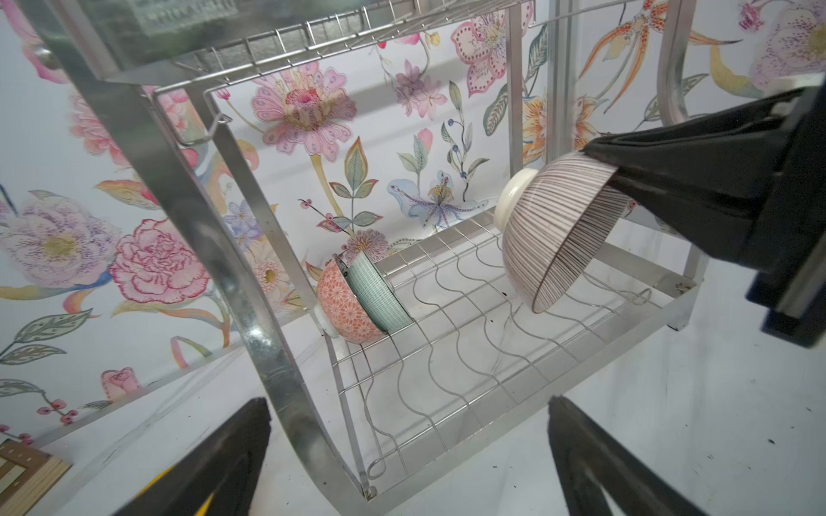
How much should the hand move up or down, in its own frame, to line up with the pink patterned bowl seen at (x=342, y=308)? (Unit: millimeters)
Down by 111 millimeters
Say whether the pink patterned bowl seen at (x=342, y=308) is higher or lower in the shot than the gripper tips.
Higher
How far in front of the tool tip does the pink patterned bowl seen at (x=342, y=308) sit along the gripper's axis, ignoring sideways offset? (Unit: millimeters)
202 millimeters
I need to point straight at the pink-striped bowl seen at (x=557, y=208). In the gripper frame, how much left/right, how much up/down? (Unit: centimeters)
Right by 8.1 centimeters, up by 3.8 centimeters
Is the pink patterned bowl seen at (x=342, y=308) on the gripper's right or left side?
Left
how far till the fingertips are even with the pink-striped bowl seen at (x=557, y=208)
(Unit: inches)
3.3 inches
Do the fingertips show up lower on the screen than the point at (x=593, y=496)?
No
